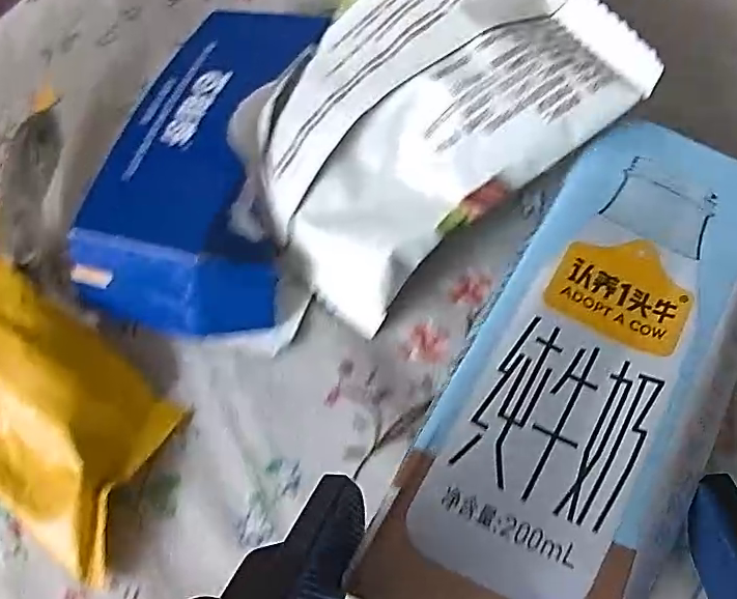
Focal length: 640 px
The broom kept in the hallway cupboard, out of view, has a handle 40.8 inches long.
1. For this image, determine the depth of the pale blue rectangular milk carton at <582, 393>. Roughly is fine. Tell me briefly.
Somewhere near 10 centimeters.
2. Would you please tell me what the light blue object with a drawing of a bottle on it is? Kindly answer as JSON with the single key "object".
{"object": "milk carton"}
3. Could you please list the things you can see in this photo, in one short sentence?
I can see a milk carton, a dark blue box, a mostly white packet, a yellow packet and a floral cloth, with dark gripper fingers at the bottom edge.
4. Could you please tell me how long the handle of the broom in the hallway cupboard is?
It is 40.8 inches.
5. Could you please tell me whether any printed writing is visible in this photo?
Yes, there is printed writing visible in the photo.
